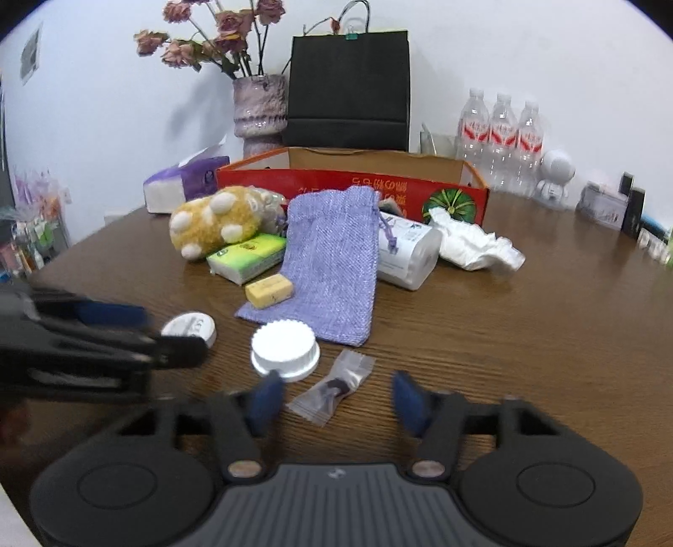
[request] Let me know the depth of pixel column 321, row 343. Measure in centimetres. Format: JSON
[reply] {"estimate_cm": 20.3}
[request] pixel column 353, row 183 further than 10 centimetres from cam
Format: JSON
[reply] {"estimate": true}
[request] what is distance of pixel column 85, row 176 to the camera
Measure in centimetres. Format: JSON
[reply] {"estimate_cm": 98.8}
